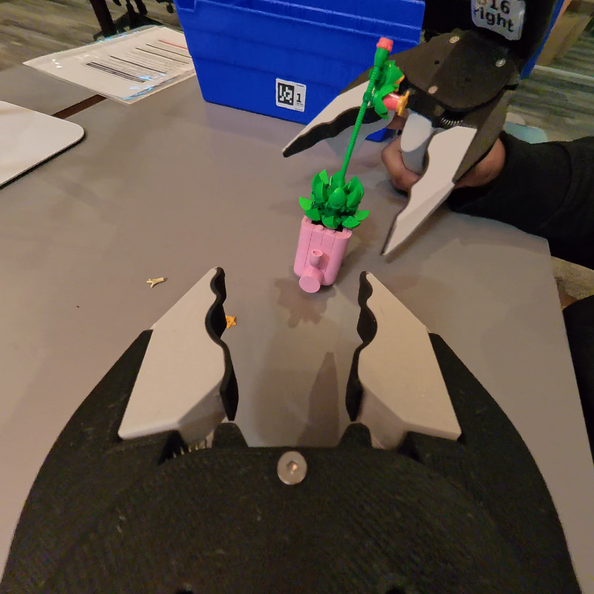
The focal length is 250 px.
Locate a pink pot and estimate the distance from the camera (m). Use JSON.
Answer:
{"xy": [321, 250], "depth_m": 0.177}

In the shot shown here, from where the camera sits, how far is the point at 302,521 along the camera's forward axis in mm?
43

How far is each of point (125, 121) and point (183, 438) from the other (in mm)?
418

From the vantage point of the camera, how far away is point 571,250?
26.6cm

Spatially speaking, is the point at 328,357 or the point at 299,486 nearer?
the point at 299,486

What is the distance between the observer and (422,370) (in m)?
0.076

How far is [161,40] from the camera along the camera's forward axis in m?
0.481

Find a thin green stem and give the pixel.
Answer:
(355, 130)

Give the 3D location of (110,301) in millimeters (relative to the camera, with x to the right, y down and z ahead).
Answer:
(-141, 3, 189)

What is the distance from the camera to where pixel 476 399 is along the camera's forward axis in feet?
0.223

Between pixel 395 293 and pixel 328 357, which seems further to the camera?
pixel 395 293

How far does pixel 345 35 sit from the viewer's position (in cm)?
26.2

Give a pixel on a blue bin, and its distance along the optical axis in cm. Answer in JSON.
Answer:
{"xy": [288, 46], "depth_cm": 28.4}

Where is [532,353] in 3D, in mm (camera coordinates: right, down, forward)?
(182, 44, 194)

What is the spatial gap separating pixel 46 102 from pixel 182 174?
9.64 inches

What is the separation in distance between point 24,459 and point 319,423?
0.164 metres

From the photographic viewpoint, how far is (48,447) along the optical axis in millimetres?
140

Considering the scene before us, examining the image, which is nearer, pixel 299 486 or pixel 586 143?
pixel 299 486

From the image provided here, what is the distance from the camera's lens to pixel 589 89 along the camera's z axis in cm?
249.3

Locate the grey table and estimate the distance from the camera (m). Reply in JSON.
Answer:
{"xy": [126, 198], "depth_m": 0.249}

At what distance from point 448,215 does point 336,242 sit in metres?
0.180
